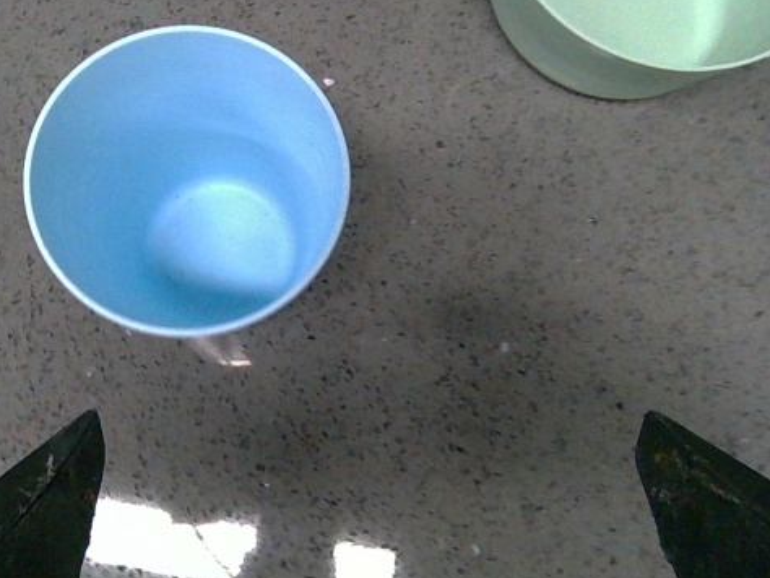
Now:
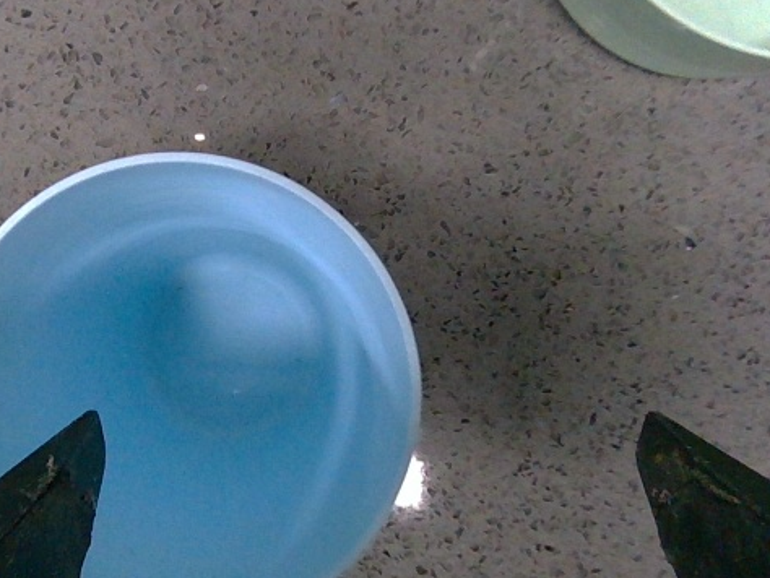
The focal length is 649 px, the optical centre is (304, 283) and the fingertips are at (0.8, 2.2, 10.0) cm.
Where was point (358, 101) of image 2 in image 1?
[345, 84]
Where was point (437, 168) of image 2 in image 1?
[400, 138]
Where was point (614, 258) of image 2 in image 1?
[531, 224]
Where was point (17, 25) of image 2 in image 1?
out of view
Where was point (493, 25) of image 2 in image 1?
[453, 44]
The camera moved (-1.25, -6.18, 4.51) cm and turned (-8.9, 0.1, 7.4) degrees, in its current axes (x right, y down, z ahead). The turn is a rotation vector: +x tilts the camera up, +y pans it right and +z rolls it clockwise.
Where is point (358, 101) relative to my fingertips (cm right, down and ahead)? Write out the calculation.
Same point in image 1: (345, 84)
Lens distortion: small
Corrected for the turn = (345, 84) rotated by (8.9, -0.1, -7.4) degrees = (312, -36)
Disparity in y = -36 - 101 = -137 px
Pixels from centre = -36 - 283 = -319 px
Depth = (focal length · move down - pixels from centre · move ahead) / disparity = (649 · (-6.18) - (-319) · 4.51) / (-137) = (-4010.82 - (-1438.69)) / (-137) = -2572.13 / (-137) = 18.8 cm
Right of the camera = (x - centre x) · depth / focal length = (358 - 304) · 18.8 / 649 = 1.6 cm
Down from the camera = (y - centre y) · depth / focal length = (101 - 283) · 18.8 / 649 = -5.3 cm
Offset = (right, down, depth) - fingertips = (1.6, -5.3, 18.8) - (0.8, 2.2, 10.0) = (0.8, -7.5, 8.8) cm
Between the fingers? no
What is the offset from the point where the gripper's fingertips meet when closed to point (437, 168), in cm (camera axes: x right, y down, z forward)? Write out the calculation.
Same point in image 1: (400, 138)
Lens distortion: small
Corrected for the turn = (400, 138) rotated by (8.9, -0.1, -7.4) degrees = (376, 16)
Disparity in y = 16 - 168 = -152 px
Pixels from centre = 16 - 283 = -267 px
Depth = (focal length · move down - pixels from centre · move ahead) / disparity = (649 · (-6.18) - (-267) · 4.51) / (-152) = (-4010.82 - (-1204.17)) / (-152) = -2806.65 / (-152) = 18.5 cm
Right of the camera = (x - centre x) · depth / focal length = (437 - 304) · 18.5 / 649 = 3.8 cm
Down from the camera = (y - centre y) · depth / focal length = (168 - 283) · 18.5 / 649 = -3.3 cm
Offset = (right, down, depth) - fingertips = (3.8, -3.3, 18.5) - (0.8, 2.2, 10.0) = (3.0, -5.5, 8.5) cm
Between the fingers? no
